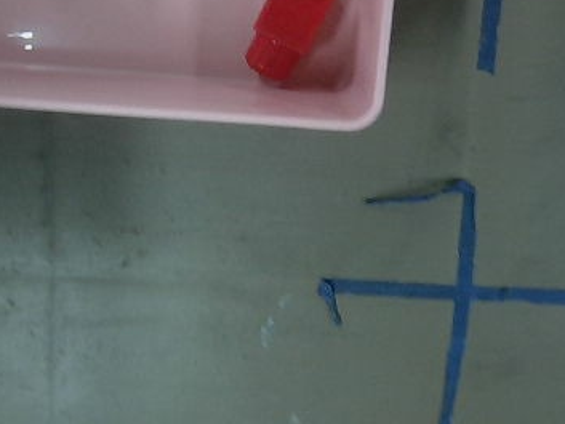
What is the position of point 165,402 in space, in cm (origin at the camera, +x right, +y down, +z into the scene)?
(-7.4, 12.1, 48.0)

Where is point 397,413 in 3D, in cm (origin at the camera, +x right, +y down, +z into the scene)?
(7.3, 12.8, 47.5)

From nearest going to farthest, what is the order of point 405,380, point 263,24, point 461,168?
point 263,24
point 461,168
point 405,380

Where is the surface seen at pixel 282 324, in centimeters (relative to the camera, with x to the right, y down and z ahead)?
(0.0, 6.9, 46.3)

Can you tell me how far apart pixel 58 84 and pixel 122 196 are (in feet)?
0.292

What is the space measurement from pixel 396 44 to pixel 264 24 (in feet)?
0.253

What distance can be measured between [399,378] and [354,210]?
11.2 cm

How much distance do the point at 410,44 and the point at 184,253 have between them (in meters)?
0.182

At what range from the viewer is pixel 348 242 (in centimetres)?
44.9

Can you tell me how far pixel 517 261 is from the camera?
1.467ft

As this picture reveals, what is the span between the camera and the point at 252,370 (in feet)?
1.548

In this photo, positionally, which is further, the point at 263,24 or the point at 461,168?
the point at 461,168

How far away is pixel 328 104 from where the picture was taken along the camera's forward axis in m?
0.375

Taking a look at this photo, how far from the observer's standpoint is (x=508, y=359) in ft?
1.519

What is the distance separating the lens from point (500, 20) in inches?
16.23

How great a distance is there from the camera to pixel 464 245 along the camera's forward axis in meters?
0.446

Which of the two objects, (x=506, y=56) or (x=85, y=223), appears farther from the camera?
(x=85, y=223)

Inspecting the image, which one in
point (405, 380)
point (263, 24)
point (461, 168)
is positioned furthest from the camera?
point (405, 380)

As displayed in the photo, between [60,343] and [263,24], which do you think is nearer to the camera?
[263,24]

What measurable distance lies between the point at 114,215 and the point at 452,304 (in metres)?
0.212

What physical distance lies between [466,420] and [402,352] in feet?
0.203

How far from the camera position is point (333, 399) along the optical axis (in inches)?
18.68

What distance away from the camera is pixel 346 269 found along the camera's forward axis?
1.486 ft
